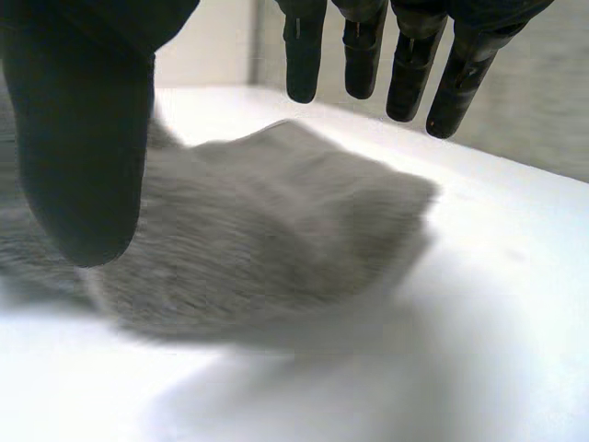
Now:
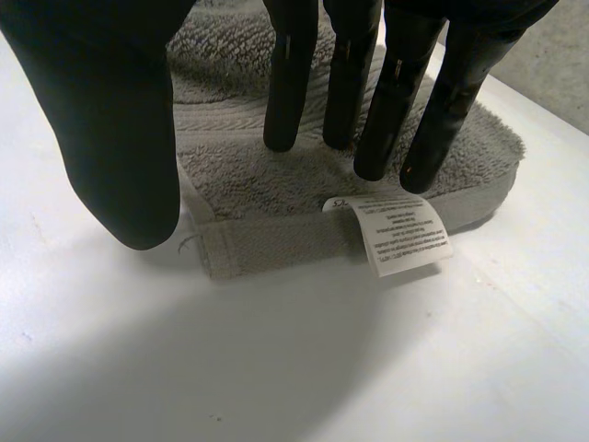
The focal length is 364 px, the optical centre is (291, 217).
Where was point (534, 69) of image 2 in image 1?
[547, 143]
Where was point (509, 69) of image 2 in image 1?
[519, 148]
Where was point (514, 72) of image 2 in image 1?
[526, 149]
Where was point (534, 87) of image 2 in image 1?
[554, 161]
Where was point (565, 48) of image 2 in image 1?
[573, 119]
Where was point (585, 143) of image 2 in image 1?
out of view
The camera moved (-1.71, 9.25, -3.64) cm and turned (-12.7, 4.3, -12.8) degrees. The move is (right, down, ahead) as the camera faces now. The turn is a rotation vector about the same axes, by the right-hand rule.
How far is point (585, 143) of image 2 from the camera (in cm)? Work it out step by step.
In image 1: out of view, so can't triangulate
Depth ≈ 51.2 cm
